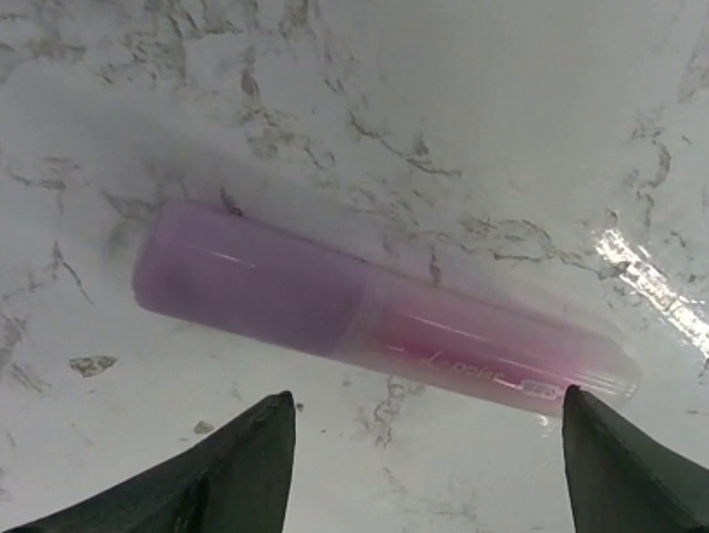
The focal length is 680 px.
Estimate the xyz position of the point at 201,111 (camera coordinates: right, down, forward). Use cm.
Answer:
(-2.7, -2.7, 12.8)

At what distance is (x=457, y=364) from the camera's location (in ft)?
0.501

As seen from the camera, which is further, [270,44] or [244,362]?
[244,362]

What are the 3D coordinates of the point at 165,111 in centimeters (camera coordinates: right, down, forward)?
(-3.3, -2.7, 12.8)

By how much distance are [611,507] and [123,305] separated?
11.1cm

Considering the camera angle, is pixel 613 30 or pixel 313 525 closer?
pixel 613 30

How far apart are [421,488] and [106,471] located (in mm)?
92

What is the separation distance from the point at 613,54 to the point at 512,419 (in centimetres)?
10.4

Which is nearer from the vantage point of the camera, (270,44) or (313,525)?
(270,44)

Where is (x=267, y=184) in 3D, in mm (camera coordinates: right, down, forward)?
(-17, -16, 137)

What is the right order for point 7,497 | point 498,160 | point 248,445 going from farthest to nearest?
point 7,497, point 498,160, point 248,445

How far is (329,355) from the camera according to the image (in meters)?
0.150

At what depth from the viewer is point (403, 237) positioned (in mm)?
146

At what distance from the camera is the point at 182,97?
126mm

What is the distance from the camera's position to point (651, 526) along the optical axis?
3.22 inches

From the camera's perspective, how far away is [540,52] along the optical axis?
120 millimetres

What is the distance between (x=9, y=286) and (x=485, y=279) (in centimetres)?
10.3

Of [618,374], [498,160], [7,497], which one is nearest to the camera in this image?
[498,160]

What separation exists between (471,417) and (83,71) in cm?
12.4

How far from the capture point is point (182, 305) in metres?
0.138

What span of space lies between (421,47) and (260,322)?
0.062 m

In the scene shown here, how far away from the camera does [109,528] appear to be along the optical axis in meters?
0.078

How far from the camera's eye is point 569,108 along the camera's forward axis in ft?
0.416
